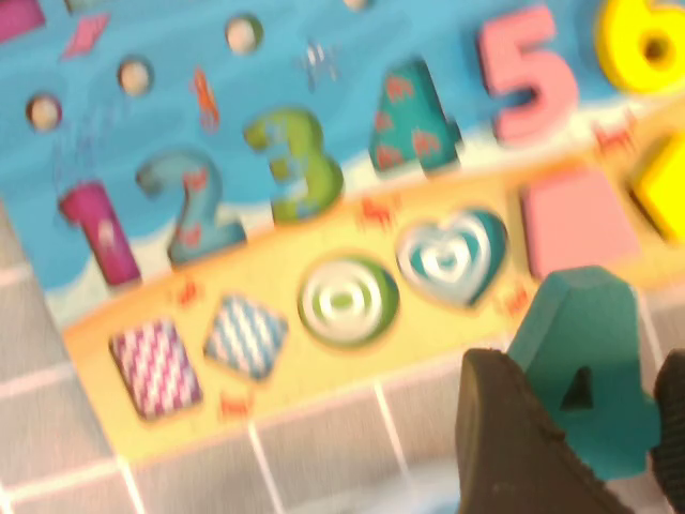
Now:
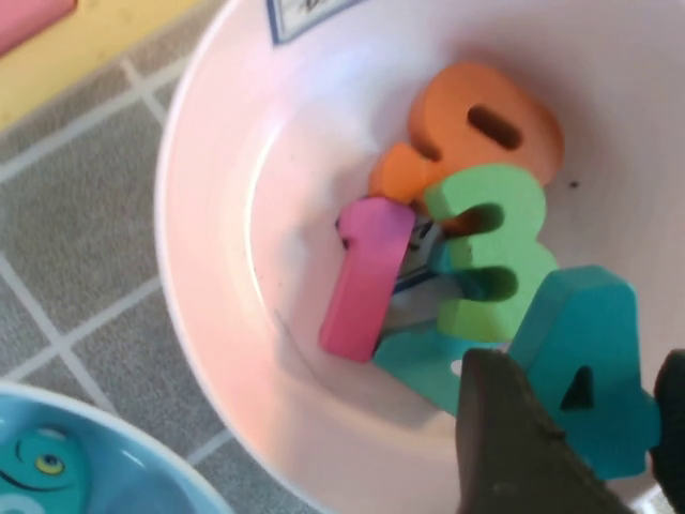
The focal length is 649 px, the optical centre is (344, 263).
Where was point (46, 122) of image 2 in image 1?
hidden
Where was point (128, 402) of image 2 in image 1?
hidden
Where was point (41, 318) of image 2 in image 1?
hidden
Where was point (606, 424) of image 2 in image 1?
moved
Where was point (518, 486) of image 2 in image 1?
on the gripper
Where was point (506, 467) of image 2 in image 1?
on the gripper
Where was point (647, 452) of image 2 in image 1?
on the gripper
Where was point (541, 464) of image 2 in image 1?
on the gripper
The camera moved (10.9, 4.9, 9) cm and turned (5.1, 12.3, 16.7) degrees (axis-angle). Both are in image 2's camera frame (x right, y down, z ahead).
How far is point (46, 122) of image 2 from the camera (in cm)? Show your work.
Same point in image 1: hidden, so can't triangulate
Estimated depth ≈ 14.8 cm
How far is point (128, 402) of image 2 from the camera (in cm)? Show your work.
Same point in image 1: hidden, so can't triangulate
Estimated depth ≈ 14.7 cm
